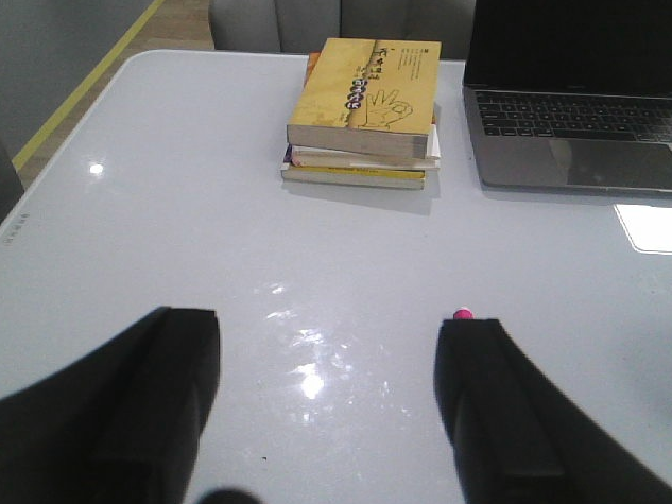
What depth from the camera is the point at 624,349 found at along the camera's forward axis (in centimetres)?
41.7

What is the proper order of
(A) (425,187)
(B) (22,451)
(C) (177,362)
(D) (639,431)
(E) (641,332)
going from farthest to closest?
(A) (425,187) > (E) (641,332) > (D) (639,431) > (C) (177,362) > (B) (22,451)

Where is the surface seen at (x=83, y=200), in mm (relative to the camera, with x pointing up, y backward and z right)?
(54, -536, -259)

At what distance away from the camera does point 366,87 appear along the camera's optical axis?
57.6 centimetres

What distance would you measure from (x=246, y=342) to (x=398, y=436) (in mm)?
137

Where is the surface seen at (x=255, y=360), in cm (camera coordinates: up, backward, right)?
(-8.4, -40.8, -6.2)

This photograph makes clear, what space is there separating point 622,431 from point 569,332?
8.3 cm

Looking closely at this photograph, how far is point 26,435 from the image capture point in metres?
0.067

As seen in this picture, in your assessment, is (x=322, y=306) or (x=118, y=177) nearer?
(x=322, y=306)

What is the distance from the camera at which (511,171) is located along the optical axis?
22.16 inches

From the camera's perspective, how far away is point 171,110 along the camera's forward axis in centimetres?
65.7

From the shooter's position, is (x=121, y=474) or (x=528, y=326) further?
(x=528, y=326)

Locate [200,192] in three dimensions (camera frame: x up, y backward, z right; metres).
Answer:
(0.063, -0.548, -0.143)

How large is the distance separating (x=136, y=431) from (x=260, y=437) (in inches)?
12.02

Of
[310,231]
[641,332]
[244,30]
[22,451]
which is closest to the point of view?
[22,451]

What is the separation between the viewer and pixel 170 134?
622 millimetres

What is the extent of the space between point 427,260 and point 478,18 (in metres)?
0.349

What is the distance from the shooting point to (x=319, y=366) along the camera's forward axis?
1.326 ft

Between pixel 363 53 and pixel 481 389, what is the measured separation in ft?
2.007

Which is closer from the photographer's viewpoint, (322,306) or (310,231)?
(322,306)

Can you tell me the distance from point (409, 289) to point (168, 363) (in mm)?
378

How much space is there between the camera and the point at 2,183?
677 mm

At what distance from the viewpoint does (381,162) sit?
54.4cm
